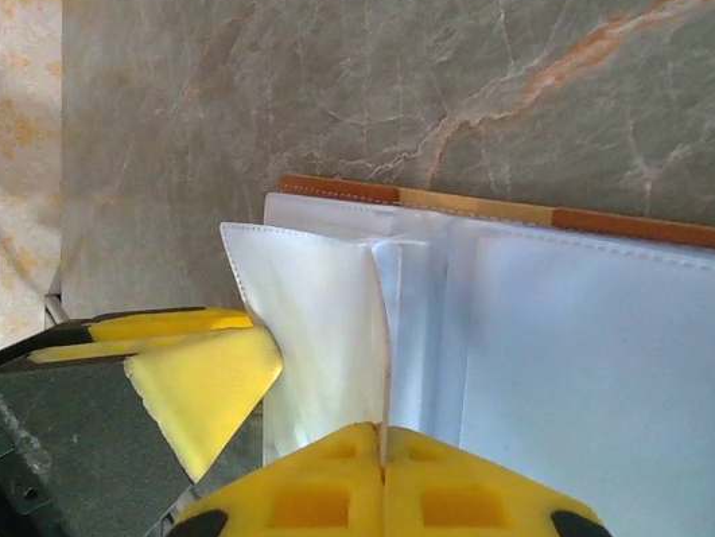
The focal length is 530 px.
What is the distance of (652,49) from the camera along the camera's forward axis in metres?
0.081

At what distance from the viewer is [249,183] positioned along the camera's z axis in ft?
0.648

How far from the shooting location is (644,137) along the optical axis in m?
0.083

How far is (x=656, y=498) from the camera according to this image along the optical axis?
8.3cm

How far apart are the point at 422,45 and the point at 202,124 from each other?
0.137 m

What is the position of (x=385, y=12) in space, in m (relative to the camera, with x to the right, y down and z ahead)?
(0.007, -0.066, 0.133)

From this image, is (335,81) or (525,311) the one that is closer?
(525,311)

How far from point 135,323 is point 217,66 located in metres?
0.109

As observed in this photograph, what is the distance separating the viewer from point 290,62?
0.563 feet

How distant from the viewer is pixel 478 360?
110mm

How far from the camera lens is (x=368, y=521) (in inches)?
2.47

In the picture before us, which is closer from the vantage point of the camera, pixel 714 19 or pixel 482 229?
pixel 714 19

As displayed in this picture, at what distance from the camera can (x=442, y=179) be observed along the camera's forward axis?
4.72 inches

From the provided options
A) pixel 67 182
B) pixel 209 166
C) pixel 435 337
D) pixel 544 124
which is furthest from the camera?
pixel 67 182

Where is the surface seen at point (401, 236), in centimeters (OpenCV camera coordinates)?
(1.1, -0.8, 12.3)

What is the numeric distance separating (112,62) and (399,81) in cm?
29.3

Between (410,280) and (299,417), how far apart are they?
0.060 m

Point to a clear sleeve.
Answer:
[317,308]
